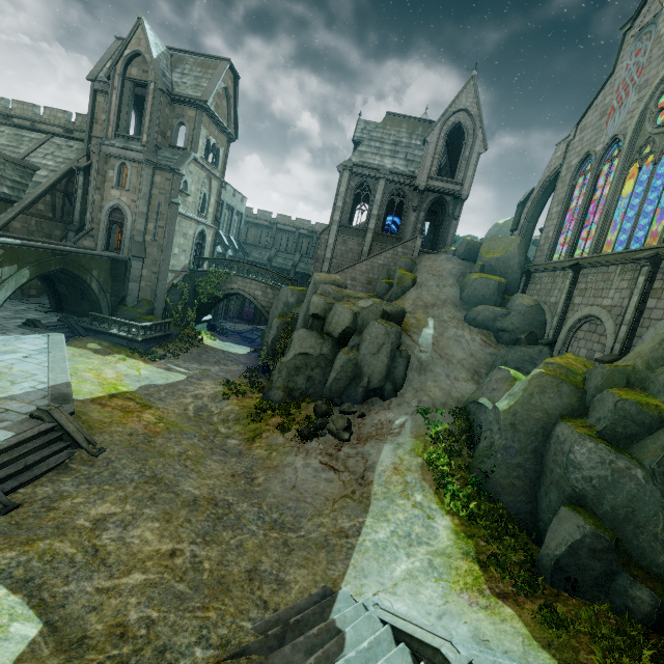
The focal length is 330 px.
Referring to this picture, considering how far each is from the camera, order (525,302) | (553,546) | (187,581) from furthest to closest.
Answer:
1. (525,302)
2. (553,546)
3. (187,581)

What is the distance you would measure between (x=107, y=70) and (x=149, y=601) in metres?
32.9

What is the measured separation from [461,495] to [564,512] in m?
3.25

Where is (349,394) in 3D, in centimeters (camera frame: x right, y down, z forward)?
(87, 319, 1686)

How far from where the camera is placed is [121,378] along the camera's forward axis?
18.4m

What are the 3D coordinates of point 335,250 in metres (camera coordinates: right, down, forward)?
(0.34, -7.70, 31.38)

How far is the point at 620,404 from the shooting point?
940 cm

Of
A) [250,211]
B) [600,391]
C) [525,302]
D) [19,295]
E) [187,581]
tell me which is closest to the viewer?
[187,581]

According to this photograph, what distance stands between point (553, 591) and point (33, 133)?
149 feet

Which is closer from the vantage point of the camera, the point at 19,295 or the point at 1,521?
the point at 1,521

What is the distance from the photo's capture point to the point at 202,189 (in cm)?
2944

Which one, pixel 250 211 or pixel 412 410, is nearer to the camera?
pixel 412 410

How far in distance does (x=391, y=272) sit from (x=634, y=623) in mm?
23295

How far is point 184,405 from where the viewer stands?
17.5m

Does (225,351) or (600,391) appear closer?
(600,391)

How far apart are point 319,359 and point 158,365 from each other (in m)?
10.9

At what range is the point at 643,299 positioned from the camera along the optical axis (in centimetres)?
1352

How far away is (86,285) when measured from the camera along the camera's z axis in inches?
871

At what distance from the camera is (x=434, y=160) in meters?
28.9

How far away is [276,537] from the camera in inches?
392

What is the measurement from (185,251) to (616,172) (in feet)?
97.3

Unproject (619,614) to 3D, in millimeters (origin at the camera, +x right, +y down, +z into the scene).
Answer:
(6541, 6423, 7543)

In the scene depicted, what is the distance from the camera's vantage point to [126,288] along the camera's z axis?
1021 inches
